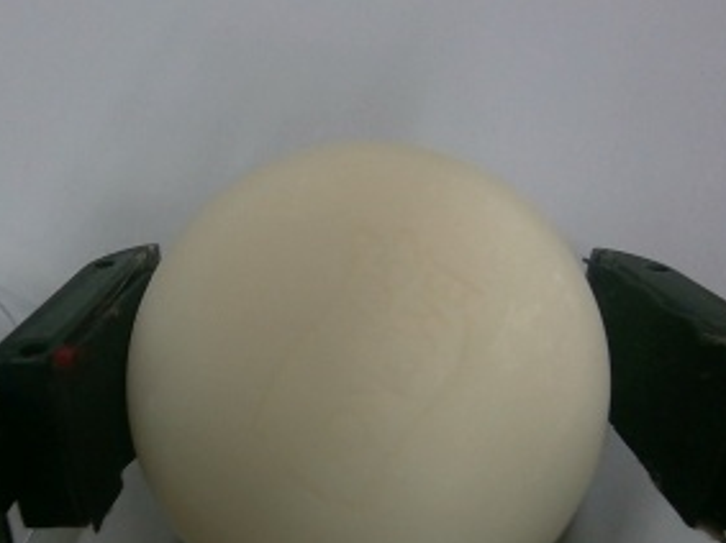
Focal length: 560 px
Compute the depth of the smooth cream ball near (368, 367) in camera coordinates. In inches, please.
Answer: Around 2.6 in
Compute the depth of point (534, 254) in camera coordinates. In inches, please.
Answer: Around 2.9 in
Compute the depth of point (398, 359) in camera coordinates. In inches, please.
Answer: Around 2.6 in
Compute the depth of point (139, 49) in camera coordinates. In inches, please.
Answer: Around 5.0 in
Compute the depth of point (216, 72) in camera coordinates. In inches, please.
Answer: Around 4.9 in
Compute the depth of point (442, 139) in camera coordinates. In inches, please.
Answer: Around 4.8 in
